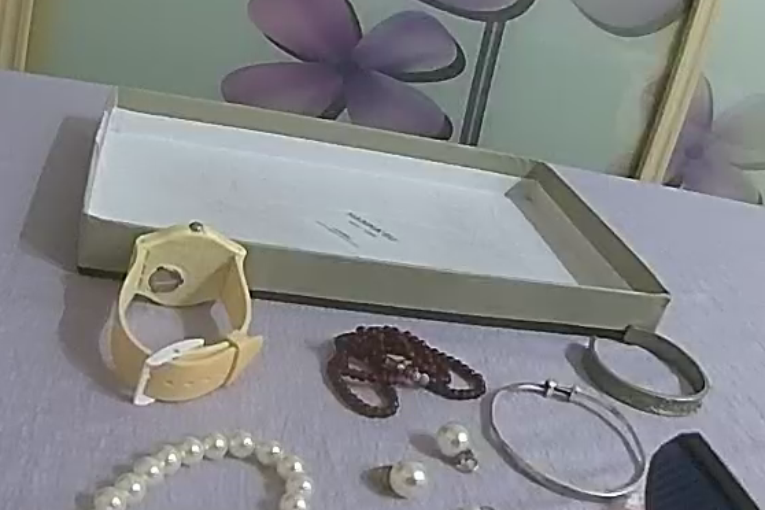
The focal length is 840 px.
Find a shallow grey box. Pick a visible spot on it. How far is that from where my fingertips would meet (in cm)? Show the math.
Where the fingertips would meet: at (300, 433), depth ~ 13.1 cm
Shallow grey box: at (346, 214), depth ~ 47.2 cm
Forward = object depth - fingertip depth = 47.2 - 13.1 = 34.1 cm
Right of the fingertips ~ 2.5 cm
Down from the fingertips ~ -3.5 cm
Total distance = sqrt(forward**2 + right**2 + down**2) = sqrt(34.1**2 + 2.5**2 + (-3.5)**2) = 34.4 cm
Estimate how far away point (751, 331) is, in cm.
45.6
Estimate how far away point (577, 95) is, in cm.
101.3
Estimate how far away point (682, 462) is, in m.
0.099
